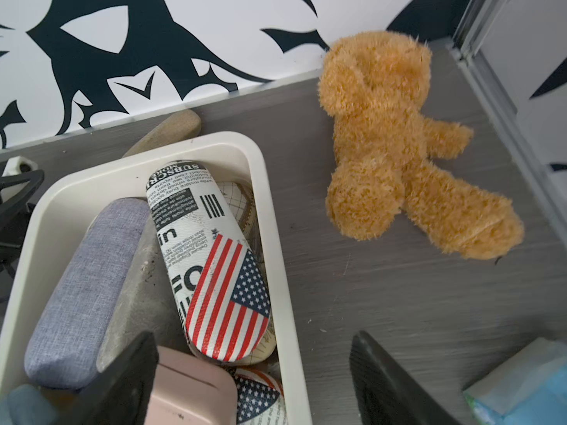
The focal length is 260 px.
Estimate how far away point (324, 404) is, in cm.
28.5
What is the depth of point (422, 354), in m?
0.286
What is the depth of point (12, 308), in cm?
21.5
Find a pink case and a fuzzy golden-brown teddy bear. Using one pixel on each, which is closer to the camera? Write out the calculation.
Pink case: at (194, 390), depth ~ 14.6 cm
Fuzzy golden-brown teddy bear: at (375, 75), depth ~ 33.8 cm
Compare the depths: 14.6 < 33.8
Answer: pink case
